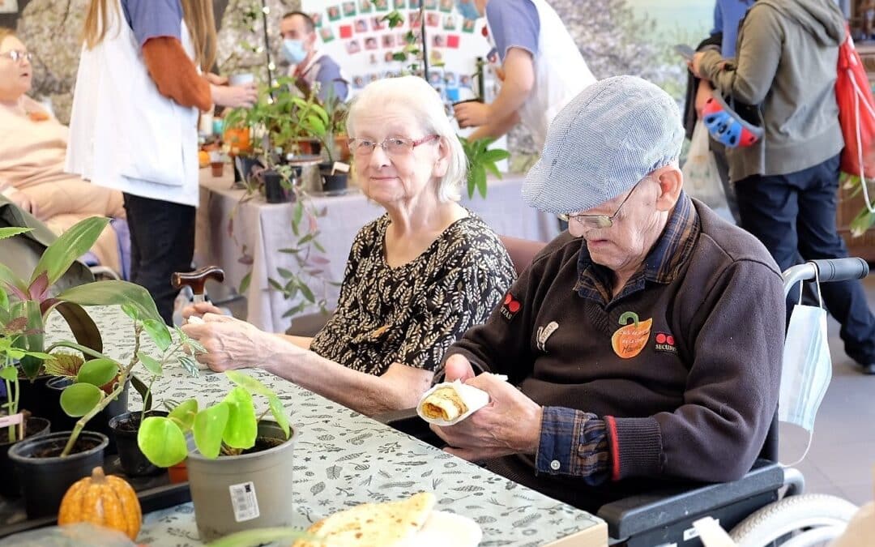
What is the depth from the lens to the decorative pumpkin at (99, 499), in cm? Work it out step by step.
Edge pixels: (59, 506), (141, 523)
Real size parallel to the image plane ≈ 8.2 cm
Size in the image = √((141 − 59)² + (523 − 506)²) = 84 px
Focal length ≈ 980 px
Depth = focal length × real size / size in the image = 980 × 8.2 / 84 = 95.7 cm
